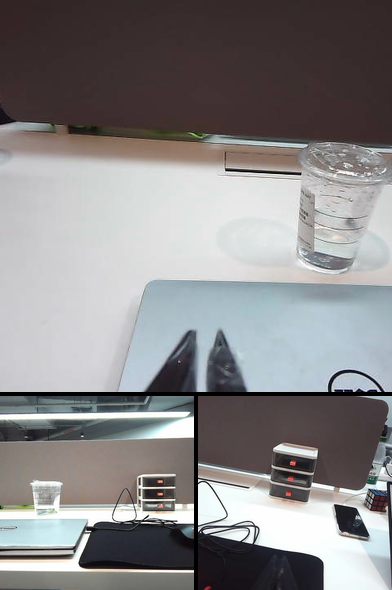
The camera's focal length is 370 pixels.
Query: What's the along-axis gap between the gripper tips and the smooth silver laptop at (x=317, y=327) (m)? Digits only.
Result: 0.148
Query: What's the lateral misalignment of the smooth silver laptop at (x=317, y=327) relative to the jaws (m)? Digits only. Use signs: + is left.
Result: -0.068
